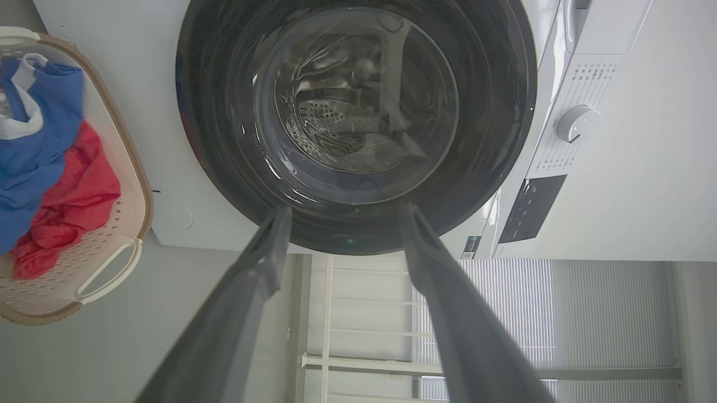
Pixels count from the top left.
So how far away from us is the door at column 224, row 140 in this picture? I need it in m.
0.417 m.
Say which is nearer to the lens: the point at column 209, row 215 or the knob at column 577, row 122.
The knob at column 577, row 122.
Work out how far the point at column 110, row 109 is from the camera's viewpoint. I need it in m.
0.369 m.
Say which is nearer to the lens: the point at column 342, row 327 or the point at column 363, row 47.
The point at column 363, row 47.
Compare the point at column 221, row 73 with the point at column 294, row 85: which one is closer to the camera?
The point at column 221, row 73.
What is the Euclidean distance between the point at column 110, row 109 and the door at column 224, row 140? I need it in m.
0.152 m.
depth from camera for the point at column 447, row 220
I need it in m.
0.465 m.
